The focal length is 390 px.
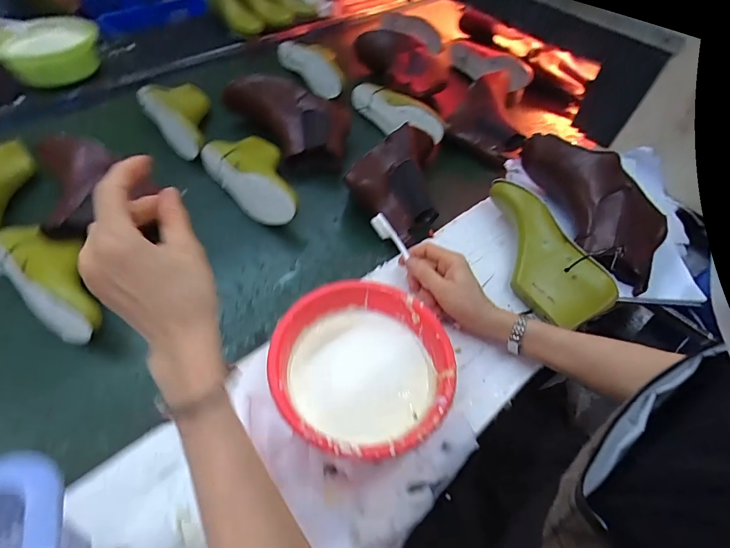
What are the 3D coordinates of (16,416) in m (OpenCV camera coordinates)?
(-0.418, 0.170, 0.472)

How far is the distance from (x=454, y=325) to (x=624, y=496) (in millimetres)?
328

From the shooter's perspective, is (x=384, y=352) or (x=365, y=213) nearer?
(x=384, y=352)

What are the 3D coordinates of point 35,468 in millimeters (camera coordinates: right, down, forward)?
(-214, 126, 256)

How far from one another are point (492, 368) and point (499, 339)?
38mm

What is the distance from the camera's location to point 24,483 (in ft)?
0.82

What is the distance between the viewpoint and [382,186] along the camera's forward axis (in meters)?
0.64

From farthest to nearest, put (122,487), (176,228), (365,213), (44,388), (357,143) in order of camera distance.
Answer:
(357,143) > (365,213) > (44,388) > (122,487) > (176,228)

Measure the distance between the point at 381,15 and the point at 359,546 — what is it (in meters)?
1.45

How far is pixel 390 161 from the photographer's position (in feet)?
2.14

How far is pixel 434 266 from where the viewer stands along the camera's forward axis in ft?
1.74

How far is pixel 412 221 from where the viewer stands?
63.2 centimetres

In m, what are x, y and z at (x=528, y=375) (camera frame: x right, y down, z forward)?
(0.206, 0.128, 0.497)

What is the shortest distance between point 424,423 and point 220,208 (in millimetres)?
481

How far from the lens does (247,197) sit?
637mm

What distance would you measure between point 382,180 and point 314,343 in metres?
0.31

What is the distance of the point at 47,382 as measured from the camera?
19.16 inches

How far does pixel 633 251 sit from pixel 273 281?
53.3cm

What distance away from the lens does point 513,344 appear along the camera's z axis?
484mm

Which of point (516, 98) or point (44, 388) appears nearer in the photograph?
point (44, 388)

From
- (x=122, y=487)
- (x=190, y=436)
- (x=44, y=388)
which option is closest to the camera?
(x=190, y=436)

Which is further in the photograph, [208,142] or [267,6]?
[267,6]

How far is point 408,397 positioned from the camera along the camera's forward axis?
1.460ft
